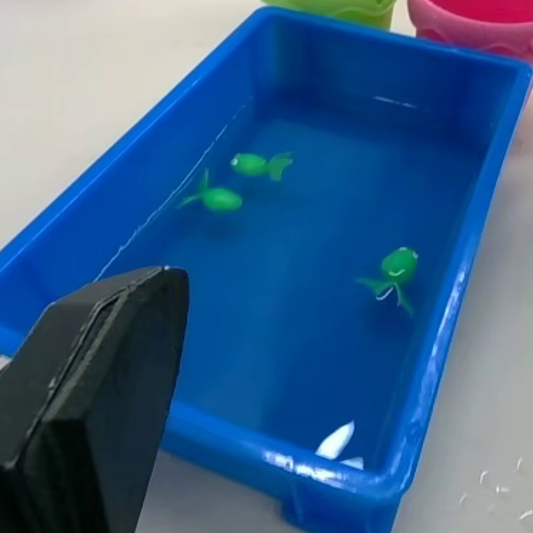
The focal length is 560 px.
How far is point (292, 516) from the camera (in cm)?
22.7
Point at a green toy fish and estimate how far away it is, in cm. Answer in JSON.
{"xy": [246, 163], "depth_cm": 35.4}
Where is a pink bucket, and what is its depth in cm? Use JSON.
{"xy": [497, 6], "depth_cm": 44.0}
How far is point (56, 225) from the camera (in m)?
0.248
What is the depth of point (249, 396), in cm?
25.6
